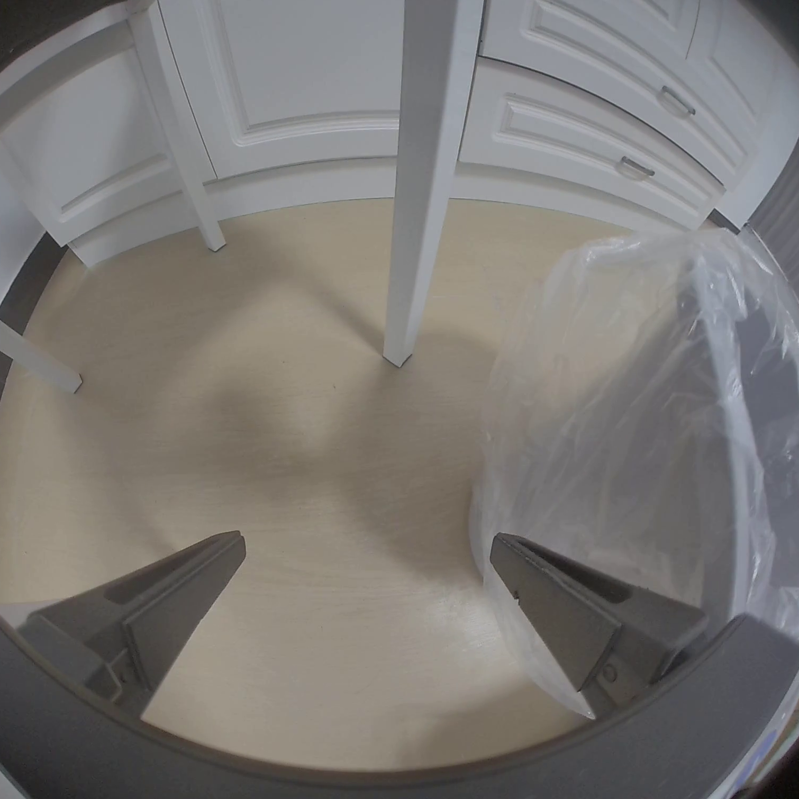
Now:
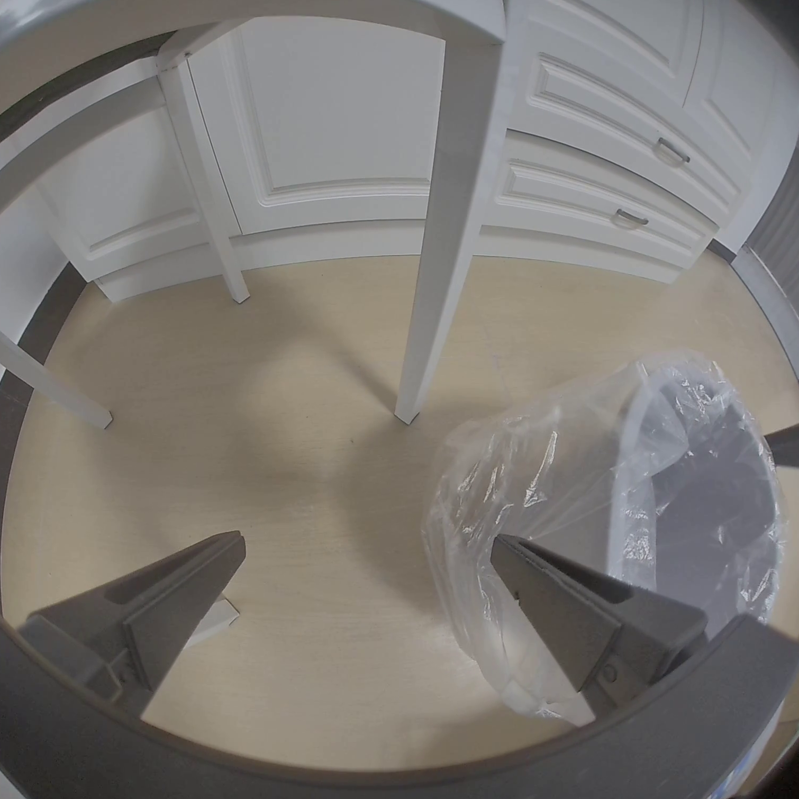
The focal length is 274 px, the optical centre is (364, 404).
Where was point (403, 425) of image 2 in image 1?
[393, 367]
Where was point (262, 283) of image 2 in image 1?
[239, 230]
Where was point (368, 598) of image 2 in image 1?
[355, 567]
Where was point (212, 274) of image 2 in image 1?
[188, 227]
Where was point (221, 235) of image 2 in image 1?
[195, 181]
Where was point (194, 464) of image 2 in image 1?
[162, 421]
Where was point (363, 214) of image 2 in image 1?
[347, 151]
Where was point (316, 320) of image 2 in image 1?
[296, 263]
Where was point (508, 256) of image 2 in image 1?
[507, 201]
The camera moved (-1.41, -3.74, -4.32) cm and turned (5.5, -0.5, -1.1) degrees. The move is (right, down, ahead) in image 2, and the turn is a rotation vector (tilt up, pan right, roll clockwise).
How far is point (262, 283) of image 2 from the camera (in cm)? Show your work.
Same point in image 1: (239, 230)
Lens distortion: too large to triangulate
Estimated depth ≈ 48.5 cm
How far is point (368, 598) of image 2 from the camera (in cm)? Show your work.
Same point in image 1: (355, 567)
Lens distortion: too large to triangulate
Estimated depth ≈ 26.2 cm
